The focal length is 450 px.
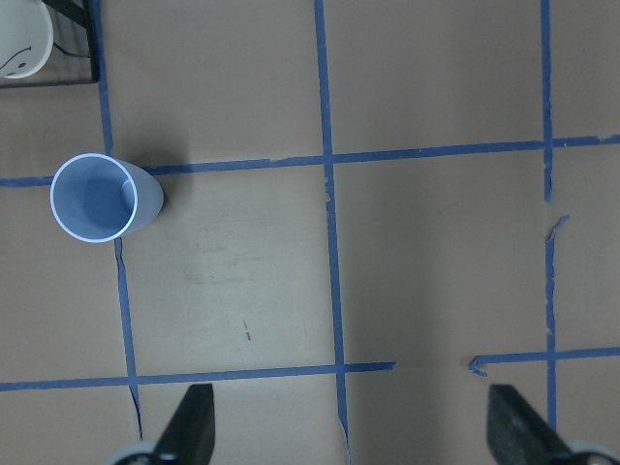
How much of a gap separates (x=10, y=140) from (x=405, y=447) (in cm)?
56.7

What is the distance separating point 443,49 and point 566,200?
213 mm

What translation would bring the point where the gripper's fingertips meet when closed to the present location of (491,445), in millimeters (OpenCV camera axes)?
(45, 10, -18)

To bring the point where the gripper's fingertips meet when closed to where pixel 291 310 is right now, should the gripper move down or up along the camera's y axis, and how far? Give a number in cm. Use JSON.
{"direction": "down", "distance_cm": 2.9}

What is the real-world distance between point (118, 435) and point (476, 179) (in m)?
0.504

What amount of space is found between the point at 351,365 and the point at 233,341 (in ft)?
0.449

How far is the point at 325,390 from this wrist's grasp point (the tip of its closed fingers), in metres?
0.378

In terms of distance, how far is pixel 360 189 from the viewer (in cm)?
49.7

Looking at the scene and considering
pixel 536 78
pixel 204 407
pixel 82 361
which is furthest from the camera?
pixel 82 361

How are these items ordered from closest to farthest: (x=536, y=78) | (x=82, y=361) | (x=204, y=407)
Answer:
1. (x=204, y=407)
2. (x=536, y=78)
3. (x=82, y=361)

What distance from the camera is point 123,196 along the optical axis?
19.72 inches

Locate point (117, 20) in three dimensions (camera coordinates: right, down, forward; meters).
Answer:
(-0.211, -0.231, 0.484)

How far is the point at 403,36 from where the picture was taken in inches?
18.98

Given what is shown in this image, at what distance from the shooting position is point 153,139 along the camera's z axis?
1.627ft

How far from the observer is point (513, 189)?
494 mm

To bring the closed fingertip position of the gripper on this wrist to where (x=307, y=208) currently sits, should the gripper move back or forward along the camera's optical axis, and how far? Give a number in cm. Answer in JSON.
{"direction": "forward", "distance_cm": 34.0}

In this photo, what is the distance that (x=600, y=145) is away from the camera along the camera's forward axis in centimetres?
48.9

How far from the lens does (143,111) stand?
49.3cm

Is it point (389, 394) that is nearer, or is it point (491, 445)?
point (491, 445)

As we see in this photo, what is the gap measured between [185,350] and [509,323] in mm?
369

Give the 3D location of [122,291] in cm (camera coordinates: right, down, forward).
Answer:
(-21.6, 6.5, 51.1)

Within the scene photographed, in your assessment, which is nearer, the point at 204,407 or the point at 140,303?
the point at 204,407

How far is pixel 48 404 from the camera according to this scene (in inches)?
20.59

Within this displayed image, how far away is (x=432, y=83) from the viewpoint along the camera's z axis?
486 millimetres

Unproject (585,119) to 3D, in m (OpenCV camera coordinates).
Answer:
(0.296, -0.125, 0.486)

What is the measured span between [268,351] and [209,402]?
384 millimetres
